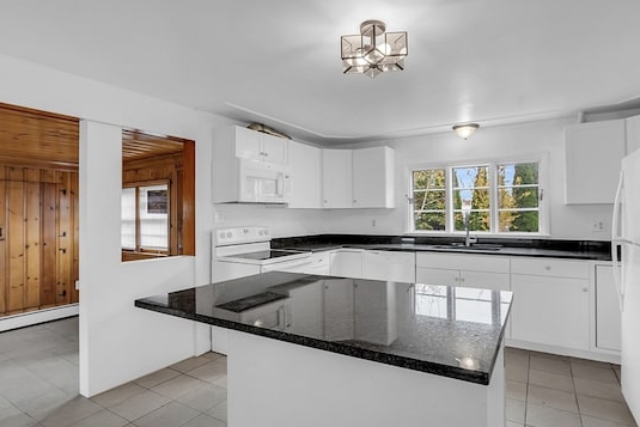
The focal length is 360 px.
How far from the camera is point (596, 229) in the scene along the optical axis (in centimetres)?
354

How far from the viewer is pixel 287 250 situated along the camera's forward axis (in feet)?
13.0

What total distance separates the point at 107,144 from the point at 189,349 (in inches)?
76.1

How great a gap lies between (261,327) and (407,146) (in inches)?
153

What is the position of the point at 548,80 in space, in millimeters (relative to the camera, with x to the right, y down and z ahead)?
(1724, -1001, 2636)

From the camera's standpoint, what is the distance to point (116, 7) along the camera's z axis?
173cm

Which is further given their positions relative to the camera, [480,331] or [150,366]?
[150,366]

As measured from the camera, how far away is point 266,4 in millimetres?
1678

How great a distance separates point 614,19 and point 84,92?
10.8 ft

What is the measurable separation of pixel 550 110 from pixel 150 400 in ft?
13.9

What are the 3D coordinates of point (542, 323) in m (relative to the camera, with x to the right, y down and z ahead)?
(2.05, 1.01, 3.29)

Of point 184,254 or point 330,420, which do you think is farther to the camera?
point 184,254

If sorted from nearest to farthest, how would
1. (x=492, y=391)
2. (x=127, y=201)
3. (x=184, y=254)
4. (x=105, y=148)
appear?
(x=492, y=391) < (x=105, y=148) < (x=184, y=254) < (x=127, y=201)

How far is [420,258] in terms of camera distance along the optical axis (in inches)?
154

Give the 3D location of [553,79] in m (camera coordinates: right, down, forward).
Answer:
(1.75, -1.00, 2.61)

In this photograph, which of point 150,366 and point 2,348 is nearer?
point 150,366

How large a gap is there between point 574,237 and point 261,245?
10.9 ft

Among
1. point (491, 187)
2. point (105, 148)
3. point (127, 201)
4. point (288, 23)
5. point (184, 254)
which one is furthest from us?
point (127, 201)

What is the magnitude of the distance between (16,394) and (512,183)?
16.1ft

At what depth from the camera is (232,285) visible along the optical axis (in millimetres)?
1907

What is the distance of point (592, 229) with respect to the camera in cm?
355

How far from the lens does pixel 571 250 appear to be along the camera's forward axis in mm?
3626

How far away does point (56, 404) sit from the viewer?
2.60 meters
